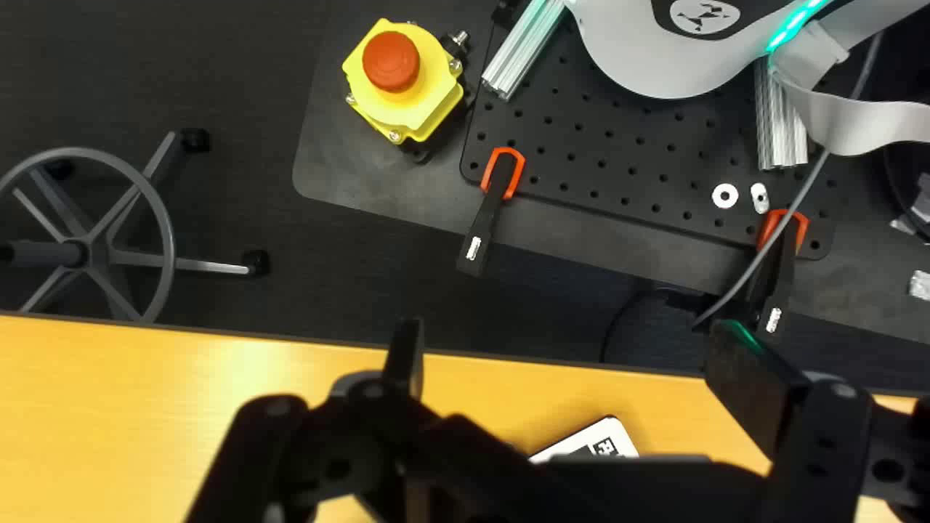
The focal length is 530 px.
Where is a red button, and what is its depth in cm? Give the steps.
Position in the image: (391, 62)
Edge pixels: (391, 32), (391, 92)
Apparent size = 92 - 32 = 60 px
Physical size ≈ 3.9 cm
Distance = focal length * physical size / apparent size = 530 * 3.9 / 60 = 34.5 cm
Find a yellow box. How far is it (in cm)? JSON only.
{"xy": [424, 87], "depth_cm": 37.9}
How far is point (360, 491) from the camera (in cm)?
11.5
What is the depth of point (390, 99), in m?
0.38
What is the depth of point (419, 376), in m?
0.14
